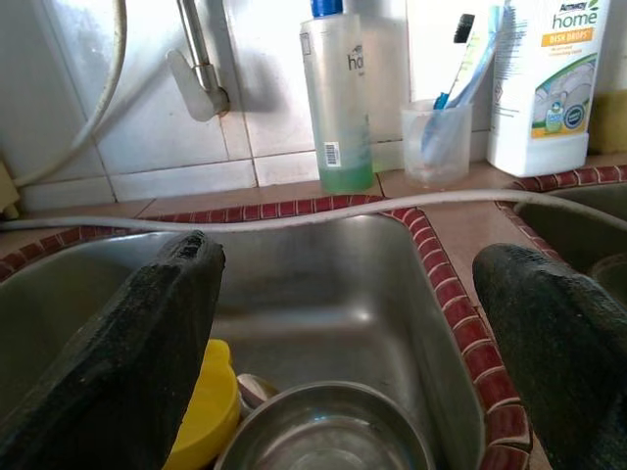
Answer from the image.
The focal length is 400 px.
Input: Is distance camera to the surface at [575, 399] smaller than 86mm?
Output: Yes
Input: Nearer to camera: the surface at [549, 433], or the surface at [602, 262]? Use a full sentence.
Output: From the camera's viewpoint, the closer of the surface at [549, 433] and the surface at [602, 262] is the surface at [549, 433].
Input: Which lies at a shorter distance from the camera: the surface at [525, 202] or the surface at [241, 52]? Use a full sentence.
Output: Looking at the surface at [525, 202] and the surface at [241, 52], what sits nearer the lens is the surface at [525, 202].
Input: Which one is closer up, the surface at [528, 201] or the surface at [124, 137]? Use a full sentence.
Output: When the surface at [528, 201] and the surface at [124, 137] are compared by distance to the camera, the closer is the surface at [528, 201].
Input: I'm wondering how far the surface at [602, 262] is from the surface at [124, 137]. (in millimetres) Use a full sentence.
Output: distance from the surface at [124, 137] to the surface at [602, 262] is roughly 535mm
